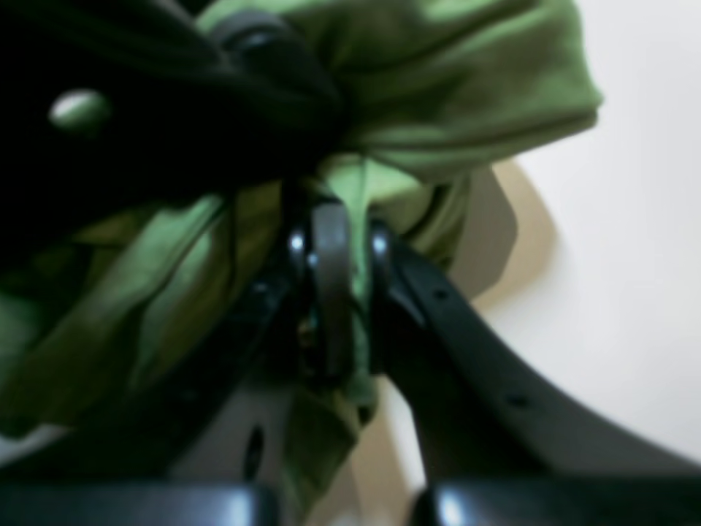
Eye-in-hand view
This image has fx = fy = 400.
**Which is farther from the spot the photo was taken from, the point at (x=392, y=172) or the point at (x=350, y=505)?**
The point at (x=350, y=505).

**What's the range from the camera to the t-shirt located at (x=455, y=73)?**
101 millimeters.

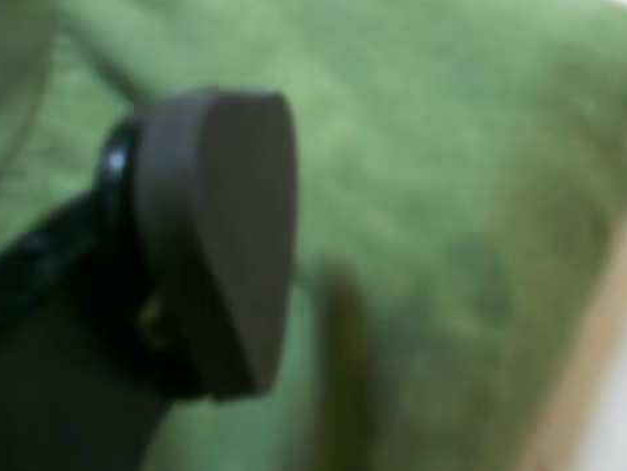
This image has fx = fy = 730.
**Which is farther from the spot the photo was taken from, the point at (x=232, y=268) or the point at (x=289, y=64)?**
The point at (x=289, y=64).

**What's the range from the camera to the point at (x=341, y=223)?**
170 millimeters.

